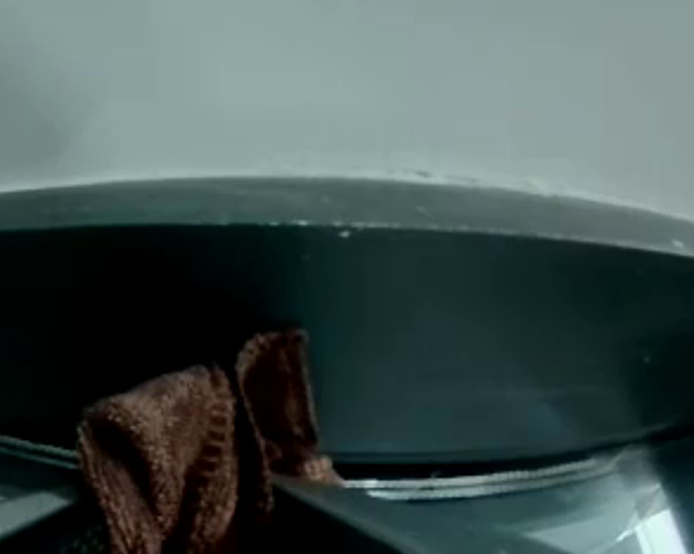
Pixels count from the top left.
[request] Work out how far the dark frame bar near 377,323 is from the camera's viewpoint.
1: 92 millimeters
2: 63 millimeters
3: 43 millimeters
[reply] 1: 92 millimeters
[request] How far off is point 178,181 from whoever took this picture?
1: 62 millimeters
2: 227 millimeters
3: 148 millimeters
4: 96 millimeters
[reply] 4: 96 millimeters
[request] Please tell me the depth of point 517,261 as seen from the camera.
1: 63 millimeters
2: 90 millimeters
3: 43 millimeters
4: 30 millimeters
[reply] 2: 90 millimeters
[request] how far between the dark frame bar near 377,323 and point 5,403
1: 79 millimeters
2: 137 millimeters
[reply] 2: 137 millimeters
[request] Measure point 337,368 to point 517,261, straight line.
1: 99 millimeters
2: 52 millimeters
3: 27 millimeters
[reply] 2: 52 millimeters
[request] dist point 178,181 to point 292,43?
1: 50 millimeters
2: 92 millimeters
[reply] 1: 50 millimeters
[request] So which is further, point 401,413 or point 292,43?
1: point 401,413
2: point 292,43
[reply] 1: point 401,413
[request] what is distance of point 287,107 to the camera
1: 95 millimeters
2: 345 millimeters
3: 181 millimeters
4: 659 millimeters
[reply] 1: 95 millimeters
